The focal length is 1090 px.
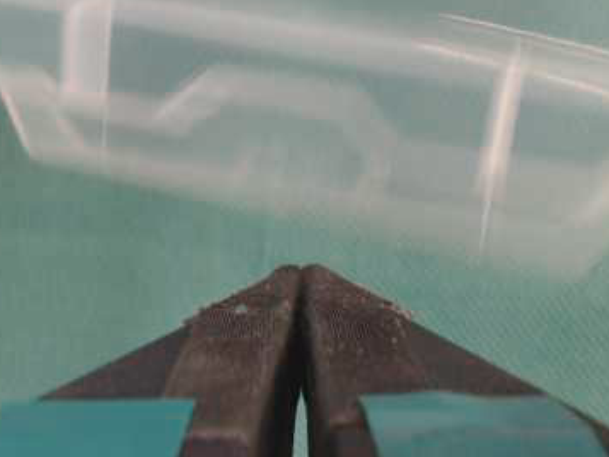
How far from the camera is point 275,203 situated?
0.21 meters

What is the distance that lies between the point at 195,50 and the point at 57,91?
0.03 meters

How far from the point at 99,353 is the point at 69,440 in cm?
13.7

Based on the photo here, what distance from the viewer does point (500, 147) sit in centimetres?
20.8

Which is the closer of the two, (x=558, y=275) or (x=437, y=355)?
(x=437, y=355)

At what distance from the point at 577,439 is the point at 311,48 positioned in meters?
0.13

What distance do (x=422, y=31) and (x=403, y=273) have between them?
0.05 meters

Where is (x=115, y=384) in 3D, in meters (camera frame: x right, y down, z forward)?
(-0.016, 0.014, 0.094)

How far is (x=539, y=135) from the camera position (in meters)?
0.21

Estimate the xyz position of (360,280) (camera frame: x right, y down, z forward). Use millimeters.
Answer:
(11, 10, 214)

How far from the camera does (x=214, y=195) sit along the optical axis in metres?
0.21

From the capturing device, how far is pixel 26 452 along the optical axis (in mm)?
79

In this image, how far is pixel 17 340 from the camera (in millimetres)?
214

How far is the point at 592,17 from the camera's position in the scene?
0.20m

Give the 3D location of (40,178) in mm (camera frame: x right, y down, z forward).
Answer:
(-50, -10, 205)

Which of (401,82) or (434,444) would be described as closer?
(434,444)

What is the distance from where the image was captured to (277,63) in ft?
0.66

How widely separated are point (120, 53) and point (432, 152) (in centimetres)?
6.1

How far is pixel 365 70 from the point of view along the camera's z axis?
202mm

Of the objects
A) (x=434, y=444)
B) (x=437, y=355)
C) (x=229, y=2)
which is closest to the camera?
(x=434, y=444)

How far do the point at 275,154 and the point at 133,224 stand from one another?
31 mm

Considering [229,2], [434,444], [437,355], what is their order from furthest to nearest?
1. [229,2]
2. [437,355]
3. [434,444]

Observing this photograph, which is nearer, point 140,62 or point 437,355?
point 437,355
